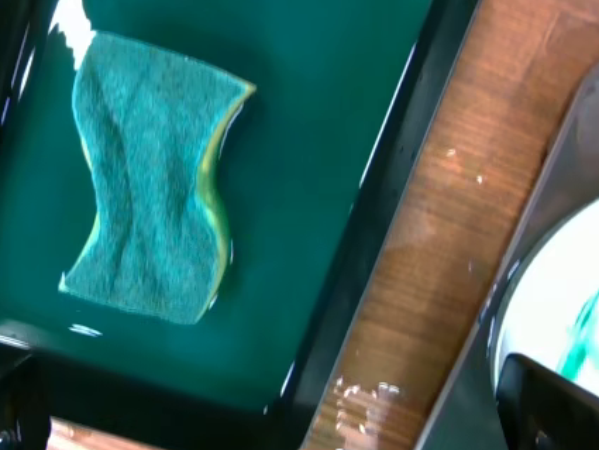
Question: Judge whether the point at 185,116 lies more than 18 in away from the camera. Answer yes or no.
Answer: no

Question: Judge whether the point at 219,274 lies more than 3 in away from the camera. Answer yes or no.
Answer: yes

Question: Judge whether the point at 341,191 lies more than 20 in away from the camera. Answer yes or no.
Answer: no

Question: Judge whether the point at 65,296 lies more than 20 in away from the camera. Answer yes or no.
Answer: no

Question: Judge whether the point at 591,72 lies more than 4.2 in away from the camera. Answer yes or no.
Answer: yes

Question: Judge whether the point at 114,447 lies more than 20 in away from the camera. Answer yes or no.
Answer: no

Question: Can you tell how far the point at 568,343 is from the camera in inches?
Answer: The point at 568,343 sits about 10.1 in away.

